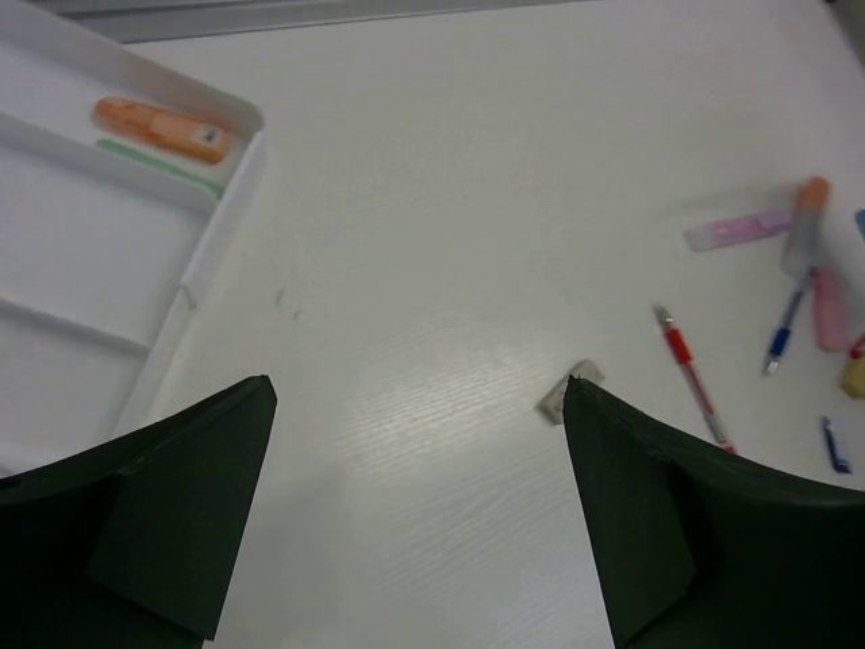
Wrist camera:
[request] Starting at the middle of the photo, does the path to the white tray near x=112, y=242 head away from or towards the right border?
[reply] away from
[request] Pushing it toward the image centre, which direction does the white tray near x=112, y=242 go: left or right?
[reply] right
